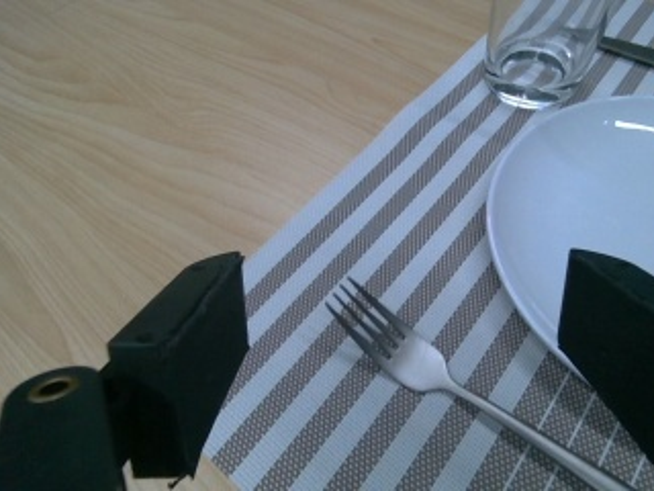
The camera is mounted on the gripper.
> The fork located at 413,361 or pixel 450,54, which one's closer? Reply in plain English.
The fork located at 413,361 is nearer the lens.
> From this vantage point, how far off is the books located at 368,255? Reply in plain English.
I can't find the books in this picture.
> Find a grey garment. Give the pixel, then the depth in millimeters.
I can't find the grey garment in this picture.
